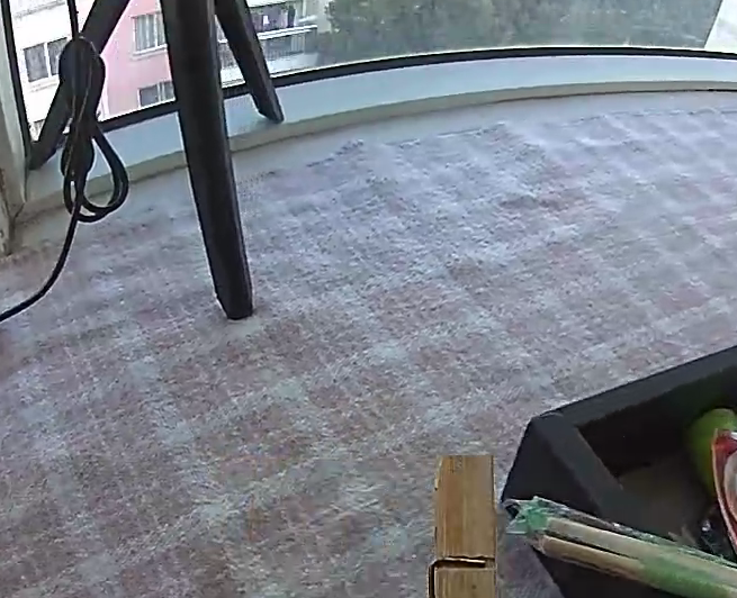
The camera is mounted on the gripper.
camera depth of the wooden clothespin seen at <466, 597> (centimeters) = 11.3
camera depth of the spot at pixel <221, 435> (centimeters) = 25.3
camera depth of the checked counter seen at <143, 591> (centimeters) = 20.4
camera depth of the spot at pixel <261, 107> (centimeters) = 38.4
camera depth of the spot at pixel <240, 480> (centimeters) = 23.8
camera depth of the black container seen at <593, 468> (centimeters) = 19.8
